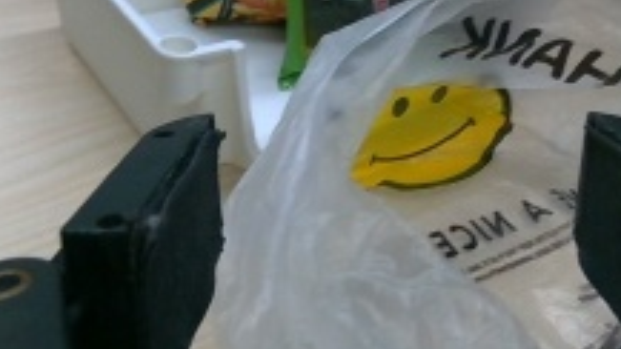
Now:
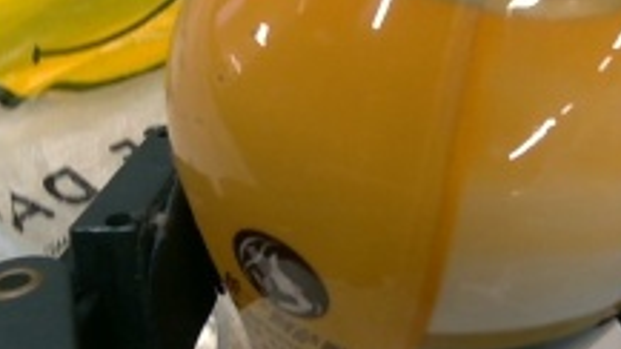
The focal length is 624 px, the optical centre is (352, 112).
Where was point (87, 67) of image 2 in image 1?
[402, 173]
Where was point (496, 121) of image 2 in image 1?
out of view
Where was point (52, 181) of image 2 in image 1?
hidden
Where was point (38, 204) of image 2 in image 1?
hidden
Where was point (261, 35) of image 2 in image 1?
out of view
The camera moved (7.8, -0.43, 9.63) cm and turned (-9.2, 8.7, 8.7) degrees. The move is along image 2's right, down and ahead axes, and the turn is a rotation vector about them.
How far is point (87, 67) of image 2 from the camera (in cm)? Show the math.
Match in image 1: (402, 173)
Lens distortion: small
Corrected for the turn = (402, 173) rotated by (9.2, -8.7, -8.7) degrees = (308, 72)
Disparity in x = 308 - 87 = 221 px
Pixels from centre = 308 - 352 = -44 px
Depth = (focal length * move right - pixels from centre * move ahead) / disparity = (624 * 7.8 - (-44) * 9.63) / 221 = (4867.2 - (-423.72)) / 221 = 5290.92 / 221 = 23.9 cm
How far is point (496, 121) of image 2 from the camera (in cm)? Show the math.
Match in image 1: out of view, so can't triangulate
Depth: about 5.7 cm
